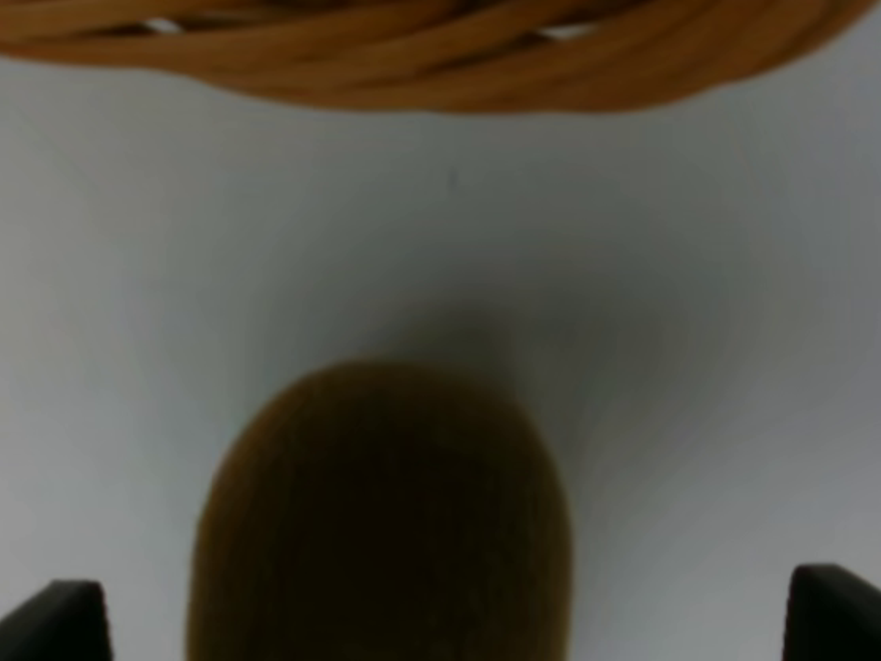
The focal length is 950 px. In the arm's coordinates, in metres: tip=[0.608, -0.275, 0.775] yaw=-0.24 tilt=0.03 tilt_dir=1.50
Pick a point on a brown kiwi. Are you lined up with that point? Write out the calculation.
Brown kiwi: at (380, 595)
Going straight down, the gripper lands at: (446, 595)
Error right in the image ≈ -0.009 m
Error up in the image ≈ 0.000 m
Image right, in the arm's axes = (cos(yaw), sin(yaw)) = (cos(-0.24), sin(-0.24)) = (0.971, -0.238)
Image up, in the arm's axes = (-sin(yaw), cos(yaw)) = (0.238, 0.971)
Move = error right · image right + error up · image up = -0.009 · (0.971, -0.238) + 0.000 · (0.238, 0.971) = (-0.009, 0.002) m
Target = tip + move = (0.608, -0.275) + (-0.009, 0.002) = (0.599, -0.273) m
Length of the move = √((-0.009)² + 0.002²) = 0.009 m
Lined up (within 0.02 m)? 0.009 < 0.02, so yes
